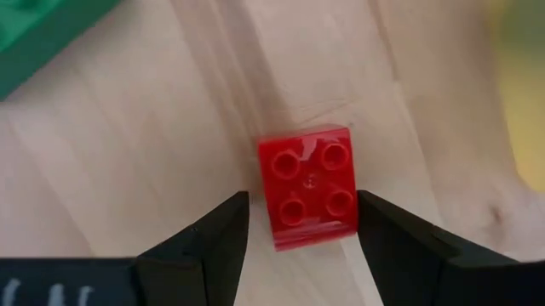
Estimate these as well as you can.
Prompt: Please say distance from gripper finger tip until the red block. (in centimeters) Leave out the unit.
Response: 1.6

